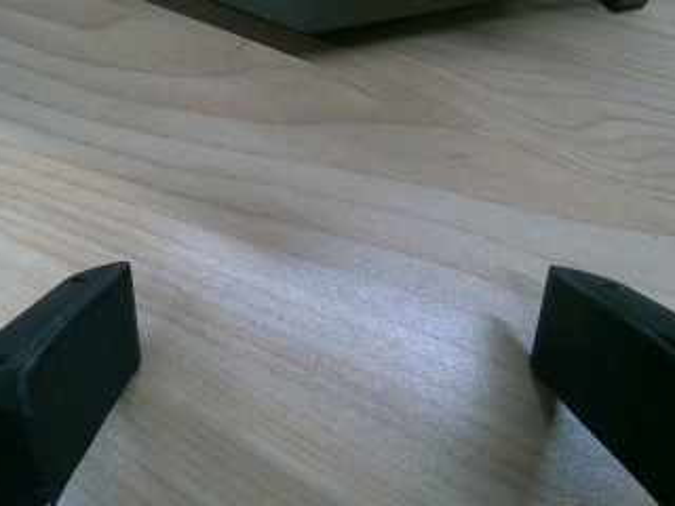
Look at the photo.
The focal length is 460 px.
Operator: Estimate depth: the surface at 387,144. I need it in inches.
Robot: 3.0 inches
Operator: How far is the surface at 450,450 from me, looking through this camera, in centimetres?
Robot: 5.6 centimetres
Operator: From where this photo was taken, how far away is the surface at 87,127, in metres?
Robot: 0.072 metres
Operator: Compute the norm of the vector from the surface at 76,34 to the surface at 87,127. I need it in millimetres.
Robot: 24 millimetres
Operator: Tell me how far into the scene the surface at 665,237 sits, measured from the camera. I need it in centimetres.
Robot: 7.4 centimetres
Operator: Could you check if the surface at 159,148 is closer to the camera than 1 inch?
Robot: no
